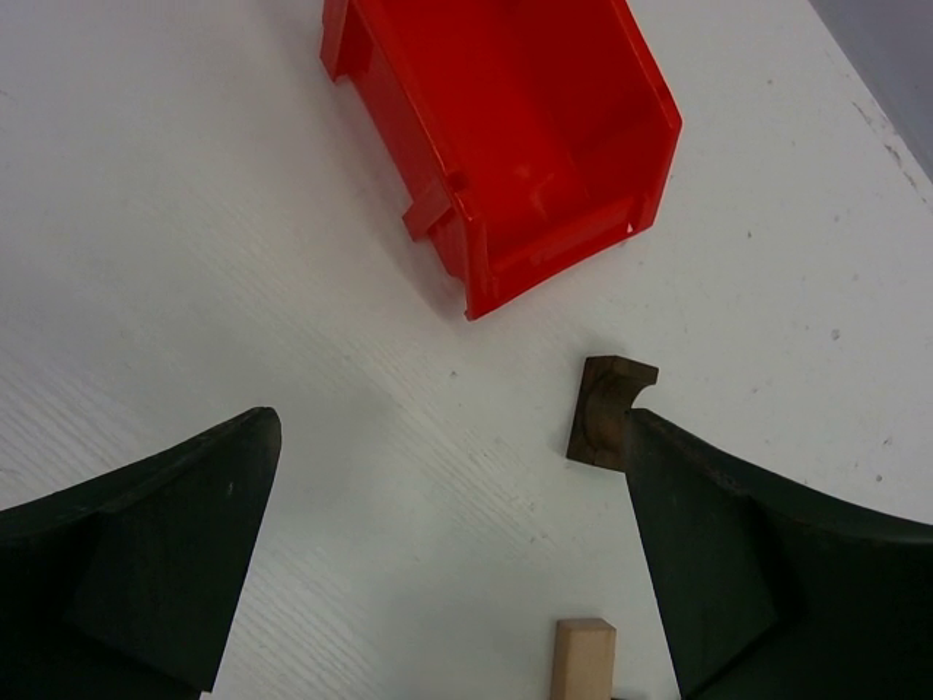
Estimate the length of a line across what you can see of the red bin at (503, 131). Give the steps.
Actual size ~ 12.9 cm
Edges: (394, 163), (641, 37)
Apparent size = sqrt((641 - 394)**2 + (163 - 37)**2) = 277 px
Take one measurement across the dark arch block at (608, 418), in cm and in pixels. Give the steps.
Actual size ~ 6.0 cm
Edges: (597, 465), (624, 357)
Apparent size = sqrt((624 - 597)**2 + (465 - 357)**2) = 111 px
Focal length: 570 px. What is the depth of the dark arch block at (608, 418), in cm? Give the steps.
Depth = focal length * actual size / apparent size = 570 * 6.0 / 111 = 30.8 cm
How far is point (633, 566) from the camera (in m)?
0.333
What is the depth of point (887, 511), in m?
0.407
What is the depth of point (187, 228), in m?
0.261
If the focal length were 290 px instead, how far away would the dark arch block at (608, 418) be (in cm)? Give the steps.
Depth = focal length * actual size / apparent size = 290 * 6.0 / 111 = 15.7 cm
